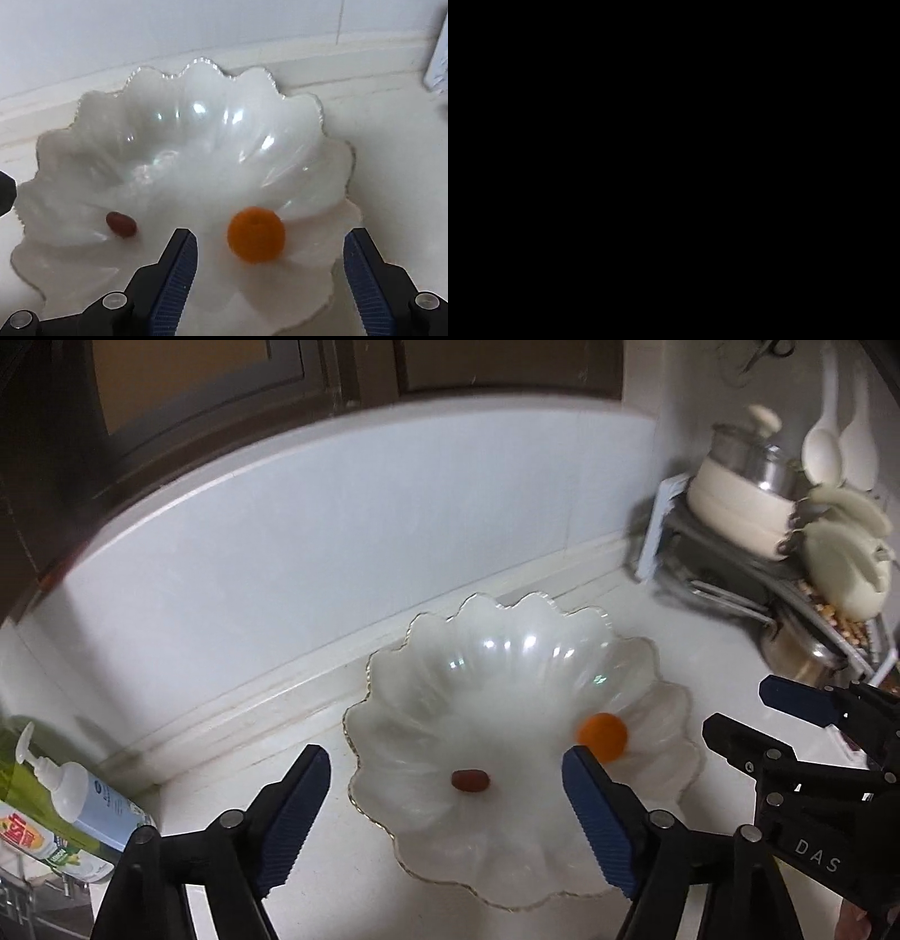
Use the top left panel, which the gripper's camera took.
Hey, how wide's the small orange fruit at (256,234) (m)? 0.045 m
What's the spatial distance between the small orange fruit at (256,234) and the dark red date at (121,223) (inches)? 4.7 in
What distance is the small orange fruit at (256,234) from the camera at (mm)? 247 mm
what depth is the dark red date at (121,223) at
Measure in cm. 26.7 cm
